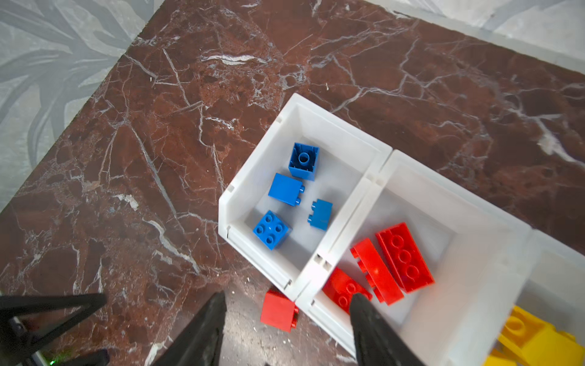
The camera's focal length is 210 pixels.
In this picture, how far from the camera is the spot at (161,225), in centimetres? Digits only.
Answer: 31.5
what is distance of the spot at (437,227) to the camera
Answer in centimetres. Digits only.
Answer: 24.6
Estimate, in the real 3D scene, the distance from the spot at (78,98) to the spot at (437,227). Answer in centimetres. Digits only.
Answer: 68.7
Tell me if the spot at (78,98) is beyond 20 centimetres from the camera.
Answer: yes
